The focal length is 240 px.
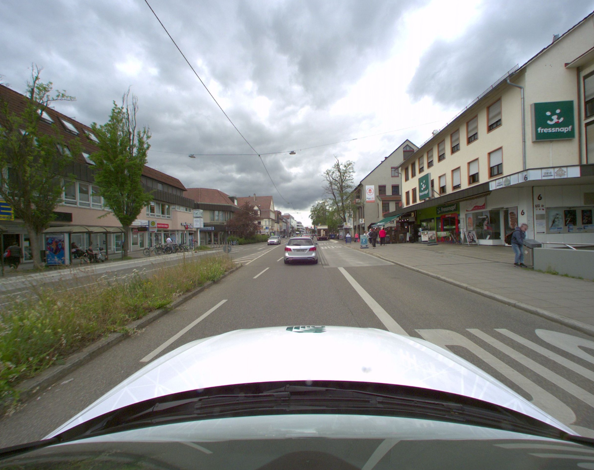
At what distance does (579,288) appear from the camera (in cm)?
537

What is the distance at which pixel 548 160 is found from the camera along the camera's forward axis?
12.6 metres

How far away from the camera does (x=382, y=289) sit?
6560 mm

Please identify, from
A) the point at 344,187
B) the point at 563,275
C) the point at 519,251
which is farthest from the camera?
the point at 344,187

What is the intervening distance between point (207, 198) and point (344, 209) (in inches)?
1088

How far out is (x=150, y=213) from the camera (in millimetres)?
33808

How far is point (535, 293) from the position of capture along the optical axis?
512 cm

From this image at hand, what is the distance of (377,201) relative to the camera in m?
42.0

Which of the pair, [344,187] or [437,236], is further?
[344,187]

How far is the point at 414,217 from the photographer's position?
26169 mm

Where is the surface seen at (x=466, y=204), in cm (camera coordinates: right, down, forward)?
(1263, -225, 1749)

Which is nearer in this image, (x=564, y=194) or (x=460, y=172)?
(x=564, y=194)

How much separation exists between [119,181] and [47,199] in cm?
520

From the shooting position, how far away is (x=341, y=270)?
10.2m

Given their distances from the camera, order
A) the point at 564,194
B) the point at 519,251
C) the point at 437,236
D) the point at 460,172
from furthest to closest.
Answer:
1. the point at 437,236
2. the point at 460,172
3. the point at 564,194
4. the point at 519,251

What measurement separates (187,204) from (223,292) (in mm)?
39826

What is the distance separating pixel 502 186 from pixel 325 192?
32.9 metres

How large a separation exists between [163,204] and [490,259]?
3974cm

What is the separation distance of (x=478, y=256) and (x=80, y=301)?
1412 centimetres

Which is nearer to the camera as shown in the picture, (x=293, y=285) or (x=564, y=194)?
(x=293, y=285)

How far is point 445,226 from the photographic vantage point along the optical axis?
69.5 ft

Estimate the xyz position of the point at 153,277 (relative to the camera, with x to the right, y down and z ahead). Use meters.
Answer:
(-3.90, 1.15, 6.59)

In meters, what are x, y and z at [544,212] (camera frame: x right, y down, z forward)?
(13.05, -1.17, 12.34)
